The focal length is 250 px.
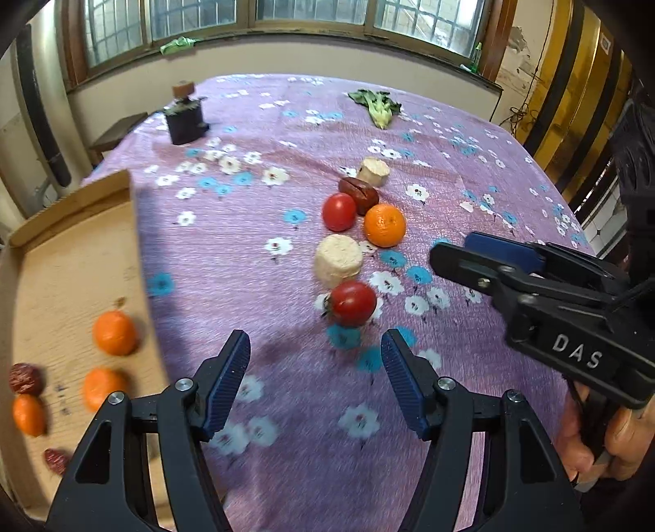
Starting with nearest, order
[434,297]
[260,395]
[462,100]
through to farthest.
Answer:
[260,395], [434,297], [462,100]

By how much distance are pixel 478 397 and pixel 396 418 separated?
0.280ft

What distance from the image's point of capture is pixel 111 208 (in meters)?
0.211

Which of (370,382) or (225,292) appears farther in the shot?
(225,292)

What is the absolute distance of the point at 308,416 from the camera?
13.5 cm

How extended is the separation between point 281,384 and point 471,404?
4.47 inches

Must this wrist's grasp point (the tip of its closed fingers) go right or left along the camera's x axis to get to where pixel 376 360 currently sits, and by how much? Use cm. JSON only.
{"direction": "right", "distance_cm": 4.1}

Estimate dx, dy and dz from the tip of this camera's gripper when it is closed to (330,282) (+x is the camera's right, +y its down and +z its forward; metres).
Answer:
(0.011, -0.025, 0.046)

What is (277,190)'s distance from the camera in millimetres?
246

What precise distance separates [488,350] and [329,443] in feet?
0.476

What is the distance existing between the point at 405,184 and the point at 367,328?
0.179m

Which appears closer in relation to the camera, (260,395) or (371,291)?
(260,395)

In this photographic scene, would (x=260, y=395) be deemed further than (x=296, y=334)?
No

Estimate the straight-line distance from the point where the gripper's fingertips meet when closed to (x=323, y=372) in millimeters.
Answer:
39

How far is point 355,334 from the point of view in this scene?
16.8 cm

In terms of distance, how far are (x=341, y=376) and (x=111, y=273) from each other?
0.206 meters

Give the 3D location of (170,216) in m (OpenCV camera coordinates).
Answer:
(-0.144, -0.052, 0.219)

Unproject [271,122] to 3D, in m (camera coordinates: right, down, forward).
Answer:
(-0.068, -0.224, 0.338)

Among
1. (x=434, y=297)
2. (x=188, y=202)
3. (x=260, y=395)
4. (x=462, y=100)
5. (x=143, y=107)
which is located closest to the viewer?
(x=260, y=395)

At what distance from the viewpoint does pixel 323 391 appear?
14.5 centimetres

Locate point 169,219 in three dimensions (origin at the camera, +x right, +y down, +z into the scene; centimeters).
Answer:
(-14.3, -4.9, 21.6)

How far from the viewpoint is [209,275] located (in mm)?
185

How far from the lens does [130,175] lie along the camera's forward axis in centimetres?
19.9

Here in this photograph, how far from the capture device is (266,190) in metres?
0.245

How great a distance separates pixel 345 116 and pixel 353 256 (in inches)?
12.87

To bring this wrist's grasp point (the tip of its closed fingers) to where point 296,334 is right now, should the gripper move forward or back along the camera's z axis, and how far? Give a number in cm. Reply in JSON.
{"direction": "forward", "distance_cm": 3.4}

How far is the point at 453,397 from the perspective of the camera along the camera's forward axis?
66mm
